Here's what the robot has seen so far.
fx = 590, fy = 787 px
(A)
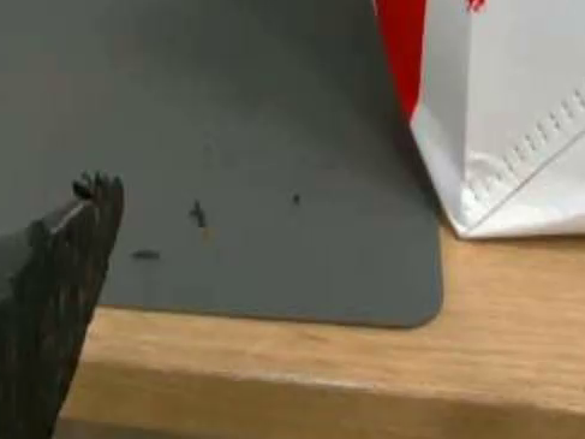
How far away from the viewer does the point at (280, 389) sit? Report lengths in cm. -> 22.3 centimeters.
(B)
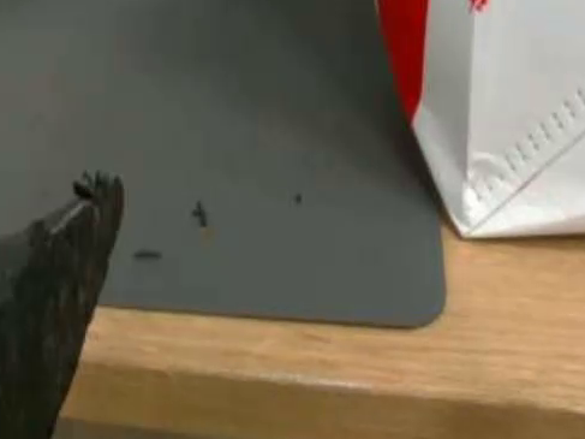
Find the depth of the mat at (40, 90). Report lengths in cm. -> 37.0 centimeters.
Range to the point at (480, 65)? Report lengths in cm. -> 22.2 centimeters.
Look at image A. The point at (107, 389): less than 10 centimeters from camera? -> No.
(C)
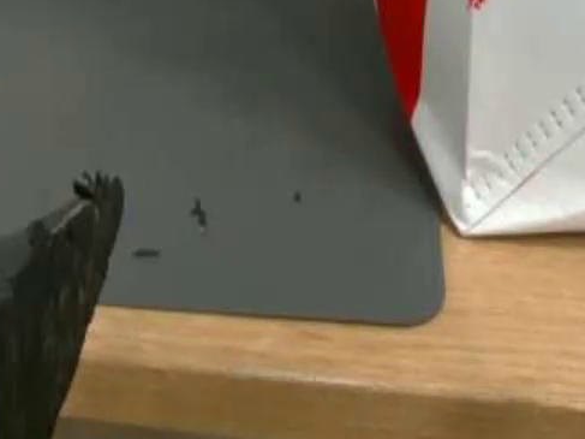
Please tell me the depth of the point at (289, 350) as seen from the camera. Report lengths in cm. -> 22.8 centimeters.
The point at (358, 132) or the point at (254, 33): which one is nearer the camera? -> The point at (358, 132).
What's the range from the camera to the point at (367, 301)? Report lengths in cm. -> 23.6 centimeters.
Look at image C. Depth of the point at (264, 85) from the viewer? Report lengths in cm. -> 36.3 centimeters.
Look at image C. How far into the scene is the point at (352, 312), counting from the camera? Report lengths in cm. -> 23.4 centimeters.
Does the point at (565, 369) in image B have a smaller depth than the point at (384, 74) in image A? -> Yes.
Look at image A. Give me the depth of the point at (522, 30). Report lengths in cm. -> 21.5 centimeters.
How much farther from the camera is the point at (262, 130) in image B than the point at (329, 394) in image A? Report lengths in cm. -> 10.7 centimeters.
